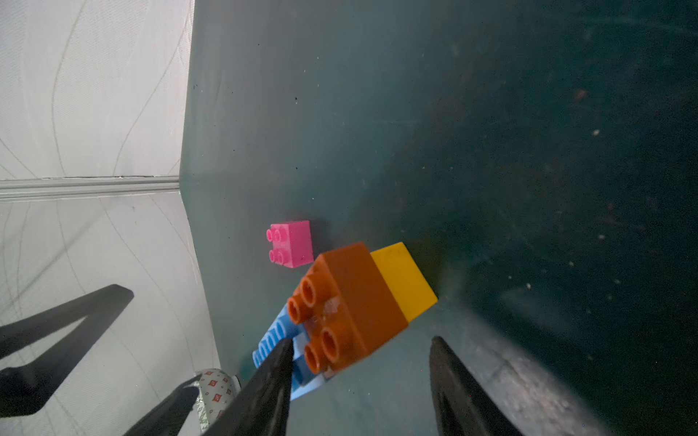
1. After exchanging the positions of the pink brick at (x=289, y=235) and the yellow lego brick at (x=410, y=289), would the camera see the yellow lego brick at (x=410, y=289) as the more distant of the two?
Yes.
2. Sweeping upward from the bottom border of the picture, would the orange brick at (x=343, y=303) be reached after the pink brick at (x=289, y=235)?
No.
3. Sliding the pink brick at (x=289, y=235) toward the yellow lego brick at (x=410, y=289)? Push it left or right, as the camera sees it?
Right.
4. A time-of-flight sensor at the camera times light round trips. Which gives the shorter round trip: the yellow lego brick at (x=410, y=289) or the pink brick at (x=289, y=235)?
The yellow lego brick.
